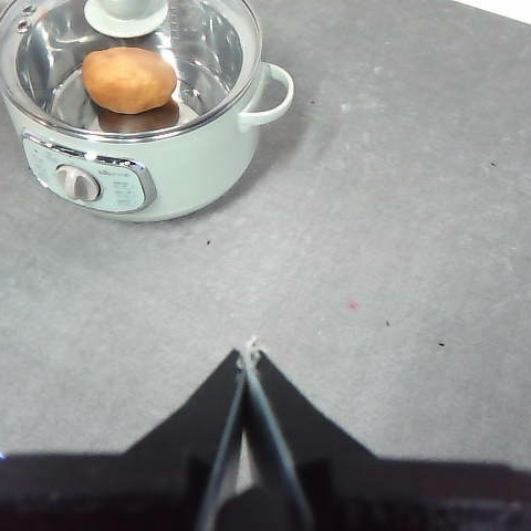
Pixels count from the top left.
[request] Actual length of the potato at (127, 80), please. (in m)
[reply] 0.090
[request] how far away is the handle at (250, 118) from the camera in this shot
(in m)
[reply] 0.445
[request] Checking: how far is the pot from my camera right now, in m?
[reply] 0.426
